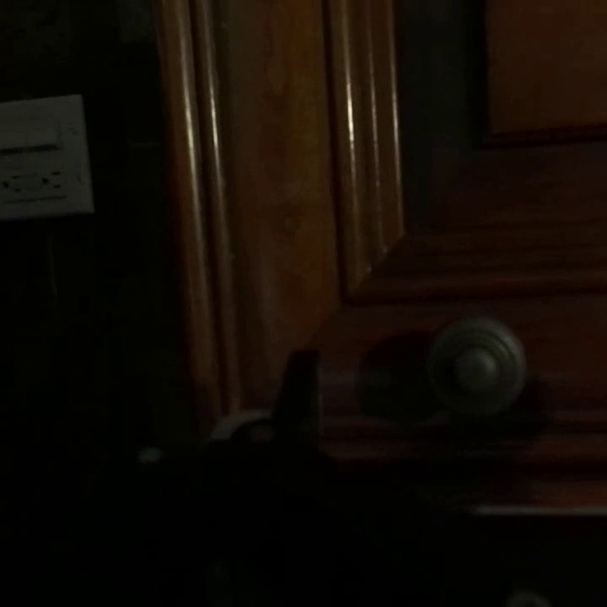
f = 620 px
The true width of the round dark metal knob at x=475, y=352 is 3 centimetres.
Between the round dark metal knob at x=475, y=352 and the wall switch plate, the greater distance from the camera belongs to the wall switch plate.
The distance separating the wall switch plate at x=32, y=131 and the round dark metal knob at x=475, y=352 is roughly 59 centimetres.
